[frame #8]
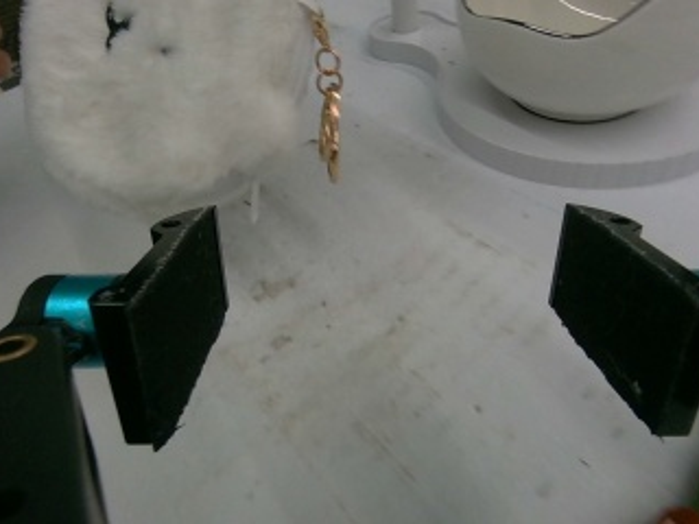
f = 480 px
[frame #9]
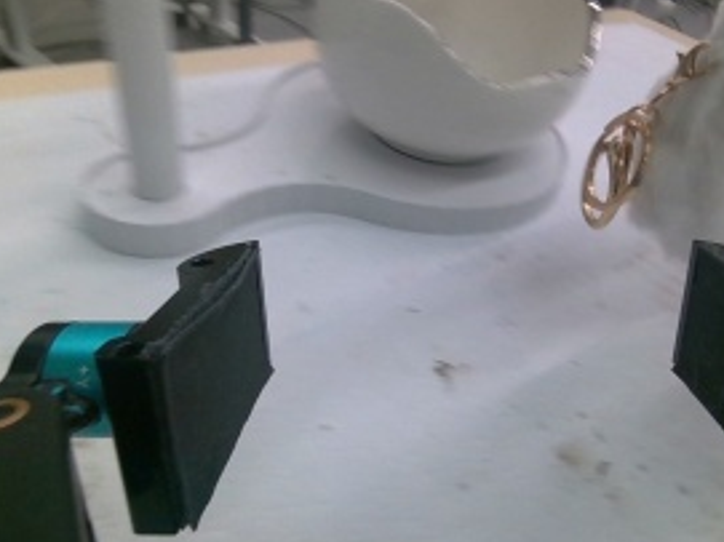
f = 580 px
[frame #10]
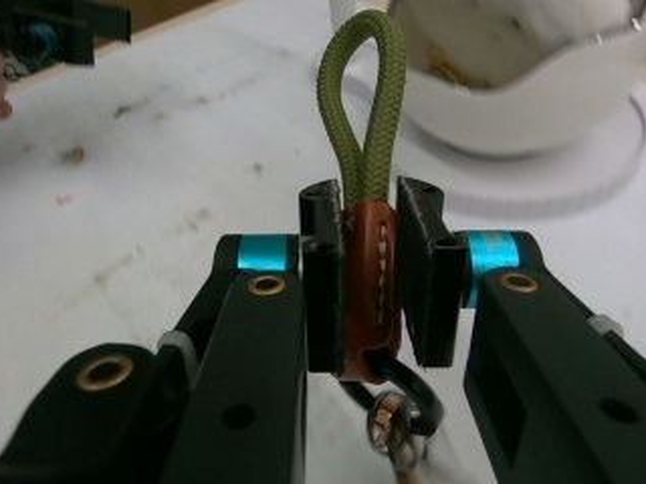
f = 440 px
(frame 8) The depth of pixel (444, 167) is 25.9cm.
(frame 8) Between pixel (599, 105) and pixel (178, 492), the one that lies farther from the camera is pixel (599, 105).
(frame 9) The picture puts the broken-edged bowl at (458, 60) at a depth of 22.2cm.
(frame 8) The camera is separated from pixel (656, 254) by 8.7cm.
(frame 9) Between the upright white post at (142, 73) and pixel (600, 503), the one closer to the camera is pixel (600, 503).
